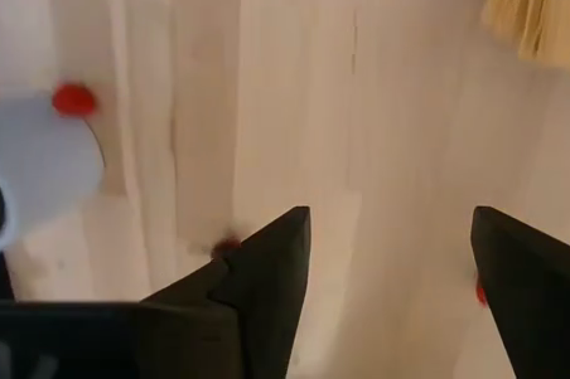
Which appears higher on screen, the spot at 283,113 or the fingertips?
The spot at 283,113
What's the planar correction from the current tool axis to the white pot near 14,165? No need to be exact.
Left 21 centimetres; down 3 centimetres
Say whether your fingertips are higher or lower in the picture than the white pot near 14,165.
Lower
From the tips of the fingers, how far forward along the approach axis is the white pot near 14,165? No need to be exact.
13 centimetres
